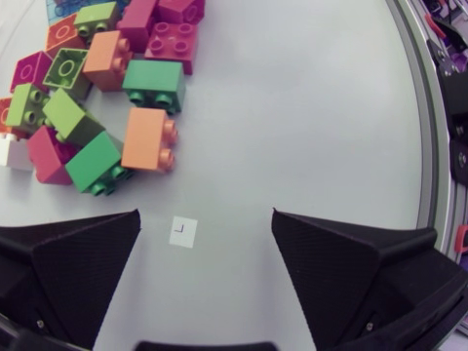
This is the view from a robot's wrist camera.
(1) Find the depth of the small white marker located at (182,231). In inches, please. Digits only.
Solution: 5.2
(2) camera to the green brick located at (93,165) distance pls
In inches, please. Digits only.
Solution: 4.2
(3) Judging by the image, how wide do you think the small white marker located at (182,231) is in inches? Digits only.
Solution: 0.6
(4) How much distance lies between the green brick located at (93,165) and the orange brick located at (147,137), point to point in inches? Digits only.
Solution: 1.3
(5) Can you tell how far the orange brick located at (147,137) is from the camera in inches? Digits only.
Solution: 4.3
